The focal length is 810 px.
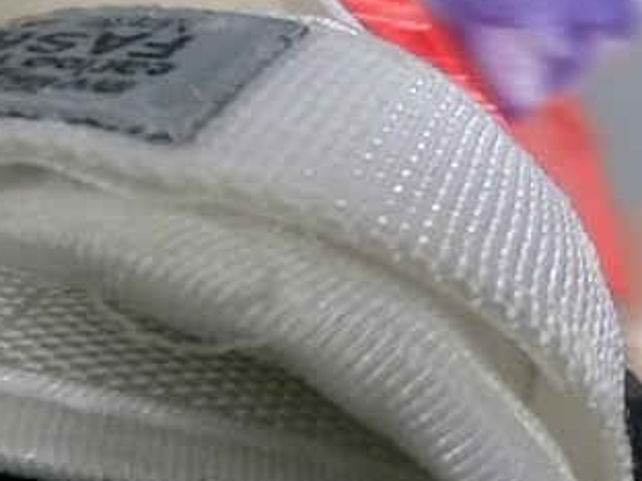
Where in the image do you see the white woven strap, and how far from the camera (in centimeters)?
[291, 233], 5.3 centimeters

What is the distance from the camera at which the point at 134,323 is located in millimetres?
61

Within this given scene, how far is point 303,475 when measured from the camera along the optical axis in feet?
0.193

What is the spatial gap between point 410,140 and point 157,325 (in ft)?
0.074

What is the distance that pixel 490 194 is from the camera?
0.186ft

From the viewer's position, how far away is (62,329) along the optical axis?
0.062 meters

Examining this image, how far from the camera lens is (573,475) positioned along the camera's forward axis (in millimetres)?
54

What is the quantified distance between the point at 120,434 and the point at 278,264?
0.063ft

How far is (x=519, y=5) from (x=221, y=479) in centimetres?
29.5

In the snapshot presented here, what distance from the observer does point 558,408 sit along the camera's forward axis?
5.4 cm

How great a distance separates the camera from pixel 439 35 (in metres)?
0.313

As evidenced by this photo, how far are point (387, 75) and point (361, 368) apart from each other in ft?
0.075

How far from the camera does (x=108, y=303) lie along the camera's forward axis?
0.200 feet

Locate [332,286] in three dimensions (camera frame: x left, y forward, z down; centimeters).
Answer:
(-0.1, 5.2, 0.3)

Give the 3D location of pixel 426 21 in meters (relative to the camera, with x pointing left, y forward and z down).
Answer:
(-0.041, 0.311, -0.082)
